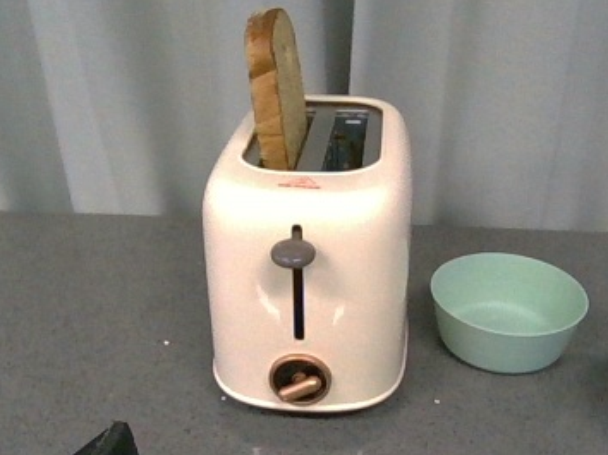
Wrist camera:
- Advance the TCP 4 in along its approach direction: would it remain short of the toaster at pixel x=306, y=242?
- yes
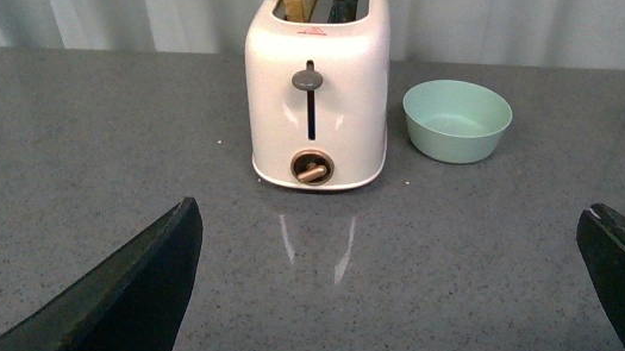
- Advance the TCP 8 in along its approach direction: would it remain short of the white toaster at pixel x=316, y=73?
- yes
